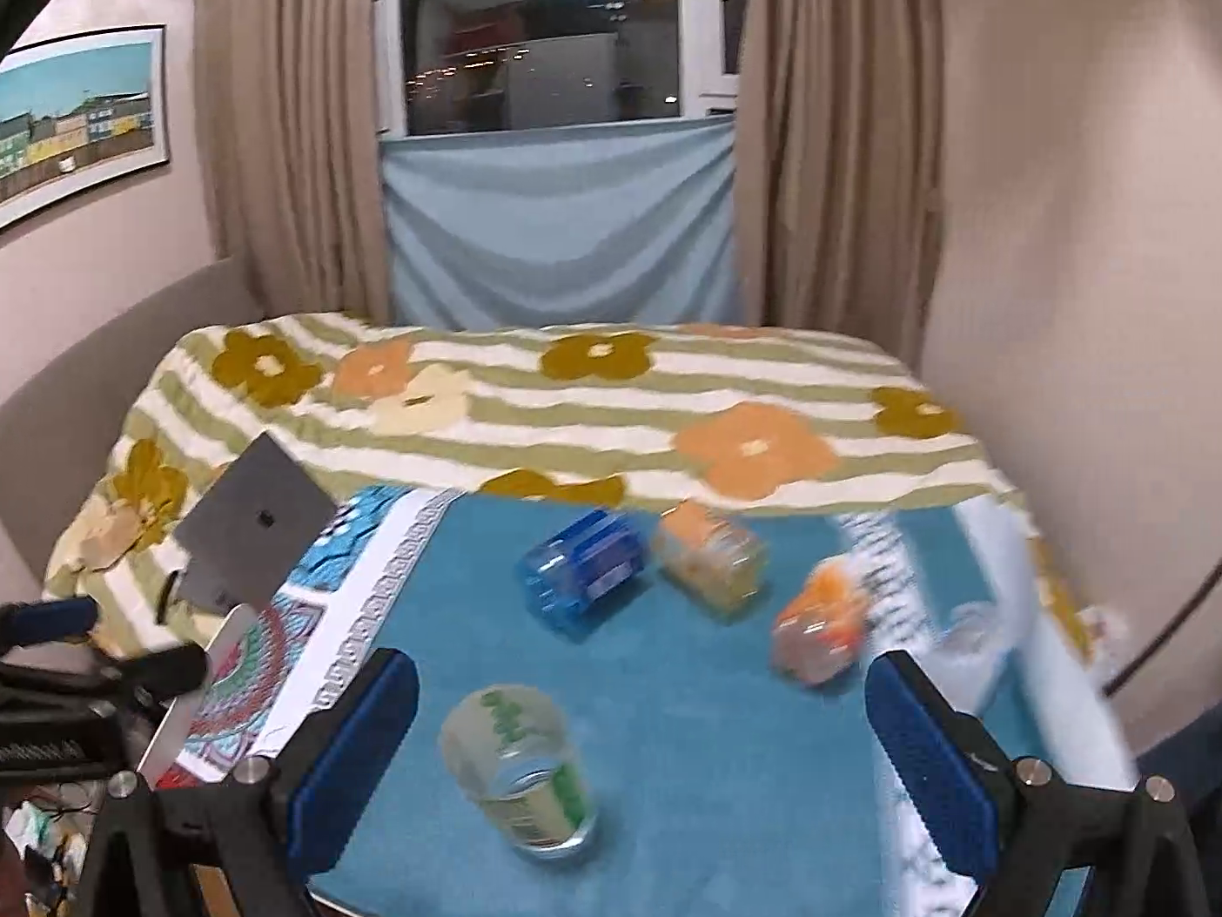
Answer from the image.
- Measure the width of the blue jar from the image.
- around 2.3 in
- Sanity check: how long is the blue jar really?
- around 3.9 in
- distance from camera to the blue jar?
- around 15.2 in
